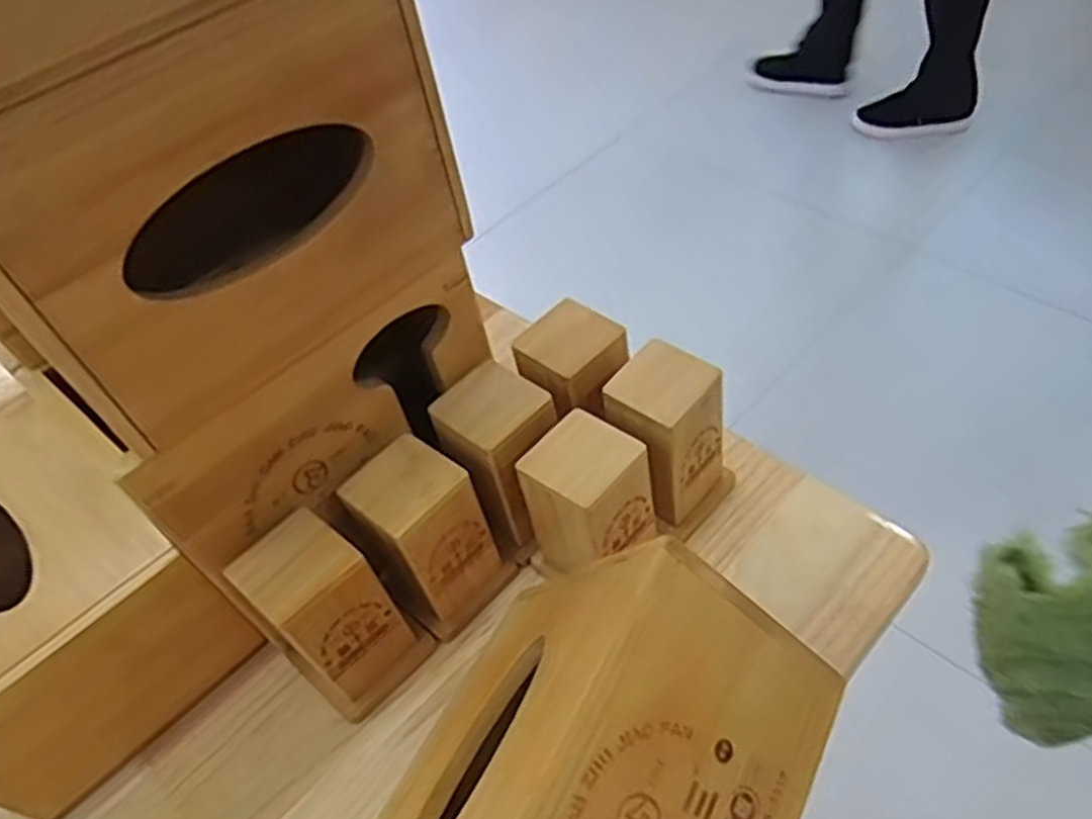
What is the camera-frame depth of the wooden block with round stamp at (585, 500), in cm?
37.7
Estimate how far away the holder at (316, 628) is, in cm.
36.6
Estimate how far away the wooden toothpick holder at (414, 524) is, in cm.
38.2
